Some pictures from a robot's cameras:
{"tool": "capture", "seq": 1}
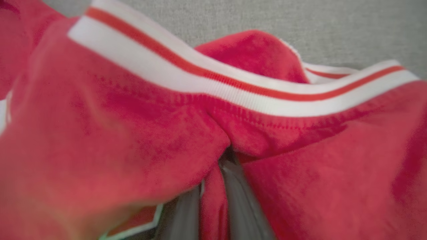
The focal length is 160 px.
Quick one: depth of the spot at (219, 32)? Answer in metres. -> 0.132
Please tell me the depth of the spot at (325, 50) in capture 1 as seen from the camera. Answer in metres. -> 0.125
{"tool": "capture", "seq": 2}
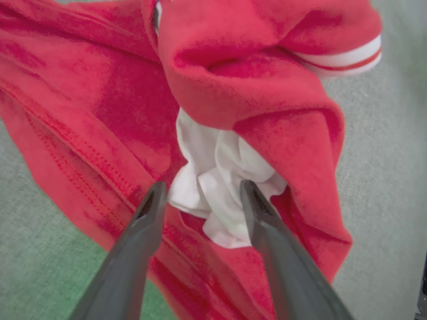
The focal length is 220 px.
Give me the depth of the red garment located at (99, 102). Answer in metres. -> 0.121
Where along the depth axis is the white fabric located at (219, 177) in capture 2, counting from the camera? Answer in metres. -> 0.113
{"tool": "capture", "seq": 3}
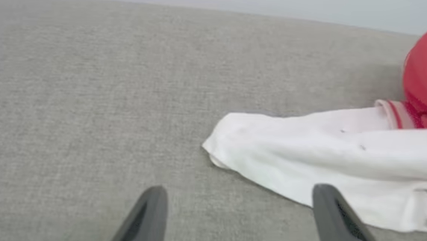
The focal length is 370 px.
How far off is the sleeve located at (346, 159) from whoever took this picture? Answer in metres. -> 0.171
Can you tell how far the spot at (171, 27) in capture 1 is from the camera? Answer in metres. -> 0.136
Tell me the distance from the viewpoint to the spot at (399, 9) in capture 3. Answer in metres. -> 0.445
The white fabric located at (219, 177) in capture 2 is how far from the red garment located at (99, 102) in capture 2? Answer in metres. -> 0.080
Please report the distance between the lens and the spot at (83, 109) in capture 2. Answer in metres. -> 0.117
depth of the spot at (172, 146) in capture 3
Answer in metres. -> 0.208
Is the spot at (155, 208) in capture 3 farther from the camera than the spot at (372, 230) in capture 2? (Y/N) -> N
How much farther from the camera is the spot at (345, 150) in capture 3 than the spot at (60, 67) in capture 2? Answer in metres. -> 0.054
